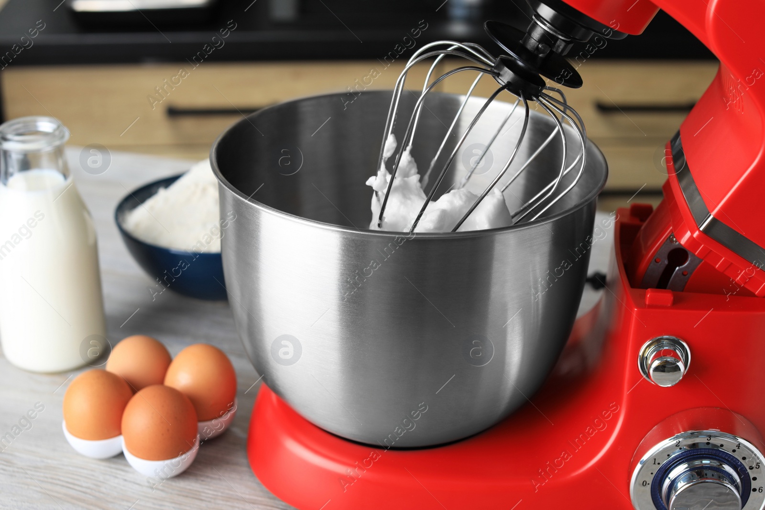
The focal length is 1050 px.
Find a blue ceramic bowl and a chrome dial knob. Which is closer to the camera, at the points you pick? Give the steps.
Blue ceramic bowl: at (170, 259), depth ≈ 72.1 cm
Chrome dial knob: at (664, 360), depth ≈ 55.9 cm
Comparison: 55.9 < 72.1
Closer to the camera: chrome dial knob
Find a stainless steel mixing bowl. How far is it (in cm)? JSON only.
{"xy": [395, 287], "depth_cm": 52.5}
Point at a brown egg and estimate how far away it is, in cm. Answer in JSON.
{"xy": [159, 424], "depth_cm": 59.2}
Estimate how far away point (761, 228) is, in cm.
52.3
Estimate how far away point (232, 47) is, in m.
1.296
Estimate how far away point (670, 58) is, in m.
1.332
